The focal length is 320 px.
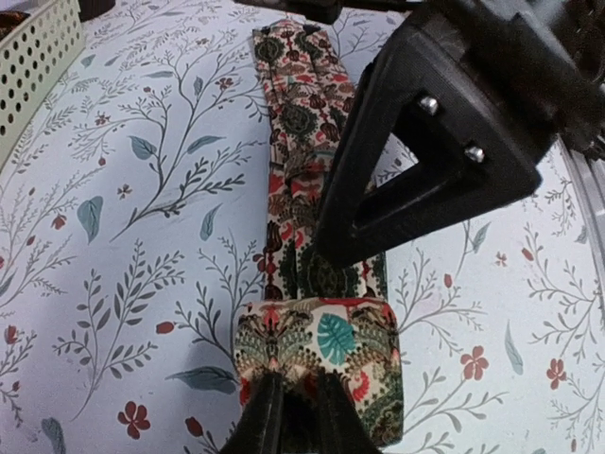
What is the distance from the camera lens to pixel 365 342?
3.68 inches

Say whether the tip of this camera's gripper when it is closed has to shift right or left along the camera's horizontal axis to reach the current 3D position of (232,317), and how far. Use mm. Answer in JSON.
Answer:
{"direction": "left", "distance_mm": 33}

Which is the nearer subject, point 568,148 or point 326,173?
point 326,173

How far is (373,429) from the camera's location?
88mm

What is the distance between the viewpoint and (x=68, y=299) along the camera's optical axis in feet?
0.47

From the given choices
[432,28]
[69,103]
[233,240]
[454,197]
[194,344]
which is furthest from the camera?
[69,103]

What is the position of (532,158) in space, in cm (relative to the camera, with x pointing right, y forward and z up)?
(7.2, 8.1, 2.0)

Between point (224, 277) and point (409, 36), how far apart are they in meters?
0.13

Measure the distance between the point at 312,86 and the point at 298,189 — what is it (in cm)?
10.2

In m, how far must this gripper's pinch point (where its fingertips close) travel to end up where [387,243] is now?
0.06

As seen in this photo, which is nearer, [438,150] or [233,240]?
[438,150]

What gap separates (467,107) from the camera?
0.255 ft

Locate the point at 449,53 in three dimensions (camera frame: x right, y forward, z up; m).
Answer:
(0.041, 0.074, 0.046)

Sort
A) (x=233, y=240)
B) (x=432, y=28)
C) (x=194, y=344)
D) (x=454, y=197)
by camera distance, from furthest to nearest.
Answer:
(x=233, y=240) > (x=194, y=344) > (x=454, y=197) > (x=432, y=28)

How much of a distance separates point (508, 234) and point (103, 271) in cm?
24.8

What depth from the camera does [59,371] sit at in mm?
121

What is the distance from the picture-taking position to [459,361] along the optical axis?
140mm

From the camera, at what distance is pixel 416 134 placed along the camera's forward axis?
10.3 centimetres

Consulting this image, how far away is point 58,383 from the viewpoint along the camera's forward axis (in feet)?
0.39

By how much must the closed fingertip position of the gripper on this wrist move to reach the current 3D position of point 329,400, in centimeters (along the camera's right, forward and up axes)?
(0.7, -1.9, 0.6)

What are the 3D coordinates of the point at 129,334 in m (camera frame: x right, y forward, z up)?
(-0.083, 0.137, -0.055)

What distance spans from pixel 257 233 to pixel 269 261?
0.79 inches

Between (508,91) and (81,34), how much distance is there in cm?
41.4

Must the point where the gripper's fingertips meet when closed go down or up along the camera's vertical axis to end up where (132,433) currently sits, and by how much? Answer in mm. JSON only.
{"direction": "down", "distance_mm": 44}

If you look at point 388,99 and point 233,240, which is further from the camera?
point 233,240

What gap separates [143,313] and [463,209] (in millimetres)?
148

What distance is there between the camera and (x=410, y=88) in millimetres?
82
